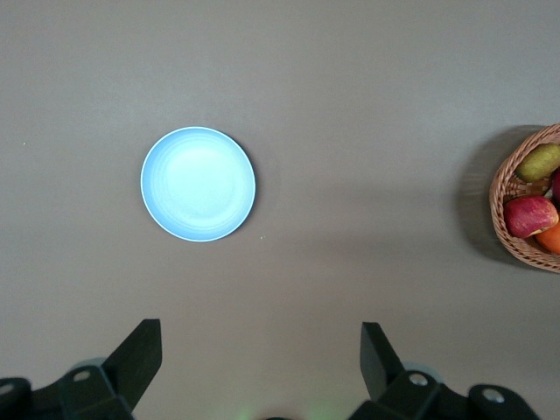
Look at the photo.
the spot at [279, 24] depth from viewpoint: 55.3 centimetres
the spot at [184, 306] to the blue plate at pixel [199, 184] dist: 24.1 centimetres
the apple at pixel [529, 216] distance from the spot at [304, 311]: 41.0 centimetres
